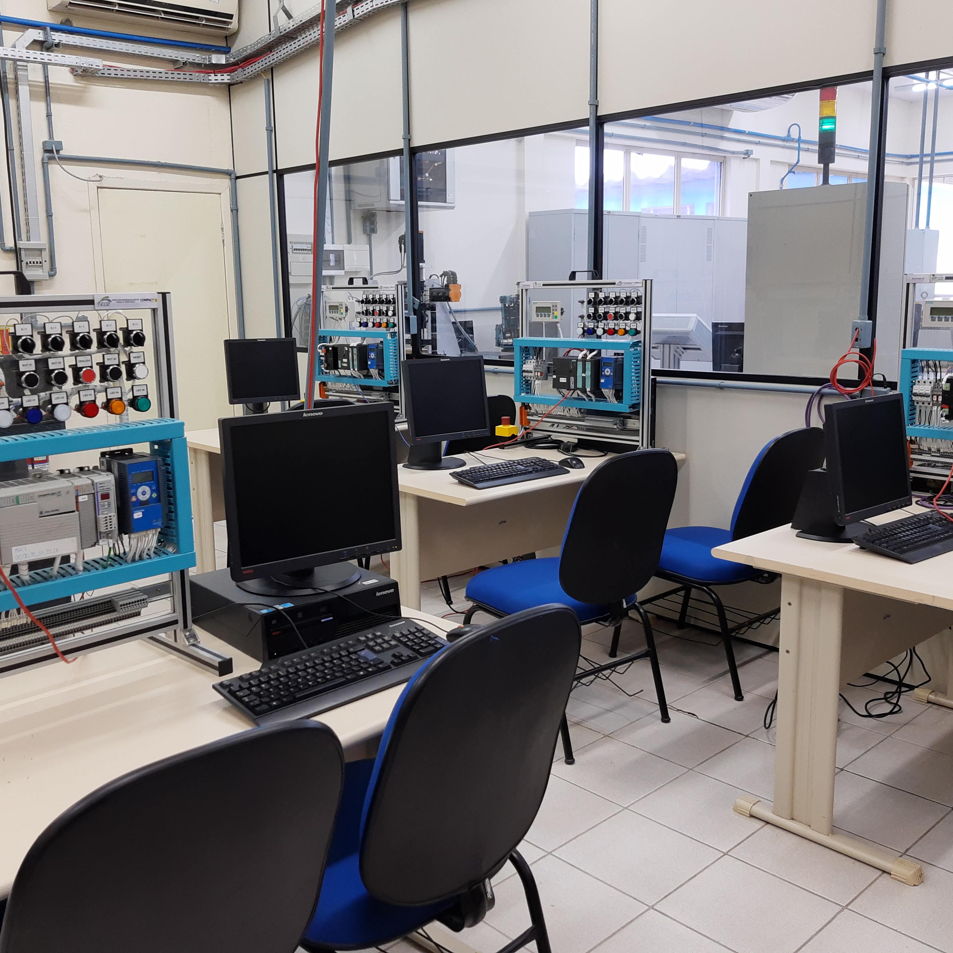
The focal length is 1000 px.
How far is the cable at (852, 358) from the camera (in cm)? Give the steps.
Opposite edges: (858, 320), (848, 396)
Physical span ≈ 26.8 cm
Span in pixels = √((858 − 848)² + (396 − 320)²) = 77 px
Depth = focal length × physical span / span in pixels = 1000 × 26.8 / 77 = 348.1 cm
